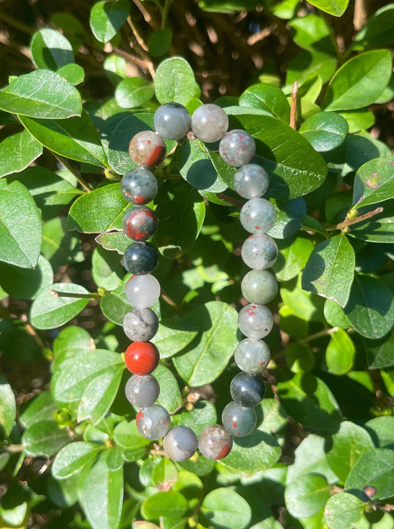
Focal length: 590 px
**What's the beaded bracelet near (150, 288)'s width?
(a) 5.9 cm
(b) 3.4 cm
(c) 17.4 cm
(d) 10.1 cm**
b

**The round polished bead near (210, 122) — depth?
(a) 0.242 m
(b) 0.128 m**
b

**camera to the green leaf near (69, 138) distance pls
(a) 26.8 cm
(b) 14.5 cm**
b

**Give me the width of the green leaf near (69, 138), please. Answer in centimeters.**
1.2 cm

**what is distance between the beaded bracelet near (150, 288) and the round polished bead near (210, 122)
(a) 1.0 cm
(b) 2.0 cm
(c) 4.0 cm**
c

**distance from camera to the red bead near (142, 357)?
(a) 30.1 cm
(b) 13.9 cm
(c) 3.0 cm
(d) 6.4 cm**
b

